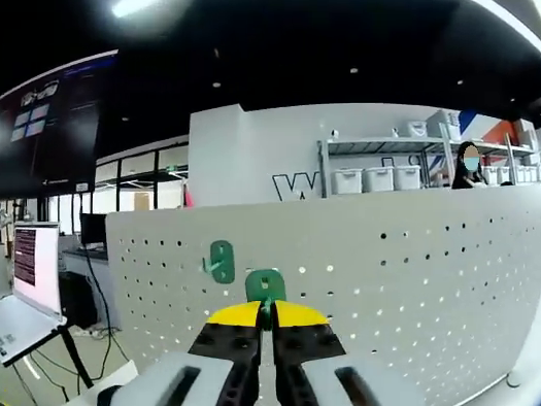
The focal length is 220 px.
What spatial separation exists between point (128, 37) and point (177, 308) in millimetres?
2447

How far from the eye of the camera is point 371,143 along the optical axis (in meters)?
2.17

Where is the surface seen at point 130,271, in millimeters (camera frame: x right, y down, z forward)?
(-183, 91, 233)

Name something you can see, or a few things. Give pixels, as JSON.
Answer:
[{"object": "large dark wall screen", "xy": [45, 127]}, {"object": "open laptop", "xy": [20, 292]}, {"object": "person", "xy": [468, 166]}]

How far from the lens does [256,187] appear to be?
9.146 feet

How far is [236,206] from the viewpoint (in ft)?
0.68

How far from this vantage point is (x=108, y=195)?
359.8 cm

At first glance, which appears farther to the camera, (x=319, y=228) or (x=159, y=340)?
(x=159, y=340)

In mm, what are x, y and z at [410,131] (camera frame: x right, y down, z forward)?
(1649, -830, 2072)

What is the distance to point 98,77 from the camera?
0.32 m

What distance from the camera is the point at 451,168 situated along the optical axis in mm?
1803

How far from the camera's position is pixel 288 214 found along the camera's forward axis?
198mm

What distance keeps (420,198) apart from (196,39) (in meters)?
2.31

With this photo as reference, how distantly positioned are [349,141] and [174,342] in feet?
7.49

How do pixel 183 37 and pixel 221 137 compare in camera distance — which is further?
pixel 221 137

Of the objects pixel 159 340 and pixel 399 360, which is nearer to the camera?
pixel 399 360

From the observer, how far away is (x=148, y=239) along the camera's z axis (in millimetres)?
227

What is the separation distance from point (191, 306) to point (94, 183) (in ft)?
1.04
